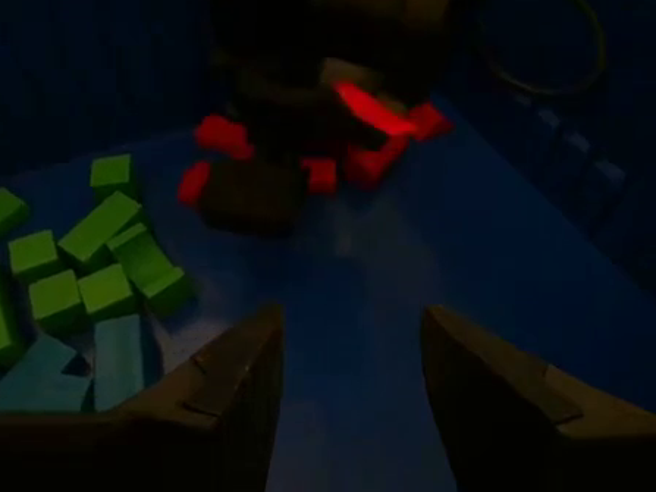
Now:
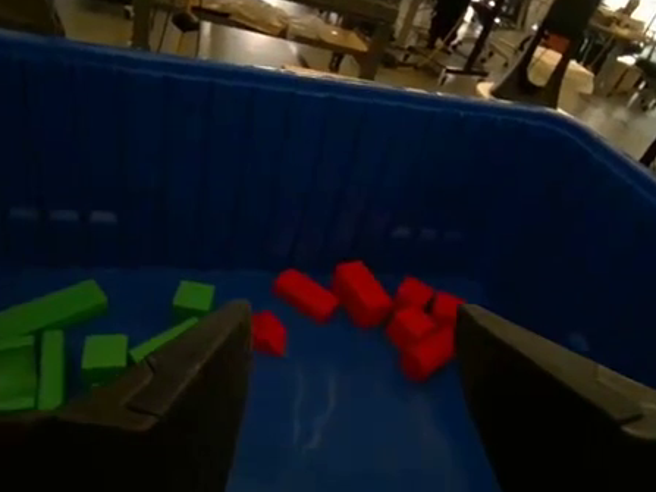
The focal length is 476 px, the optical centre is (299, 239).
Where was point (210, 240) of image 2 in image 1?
[109, 109]
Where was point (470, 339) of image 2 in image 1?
on the gripper
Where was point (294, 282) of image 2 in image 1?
[216, 130]
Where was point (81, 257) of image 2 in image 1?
out of view
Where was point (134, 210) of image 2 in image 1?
[8, 101]
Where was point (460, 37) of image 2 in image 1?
out of view
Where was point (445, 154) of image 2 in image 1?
out of view
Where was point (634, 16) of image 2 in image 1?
out of view
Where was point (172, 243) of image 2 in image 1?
[69, 125]
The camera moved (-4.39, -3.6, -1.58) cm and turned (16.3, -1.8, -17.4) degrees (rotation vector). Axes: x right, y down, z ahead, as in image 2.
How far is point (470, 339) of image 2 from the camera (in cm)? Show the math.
Match in image 1: it moves with the camera, so can't triangulate
Depth ~ 9.6 cm
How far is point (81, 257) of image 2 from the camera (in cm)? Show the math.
Match in image 1: out of view, so can't triangulate
Depth ~ 43.3 cm
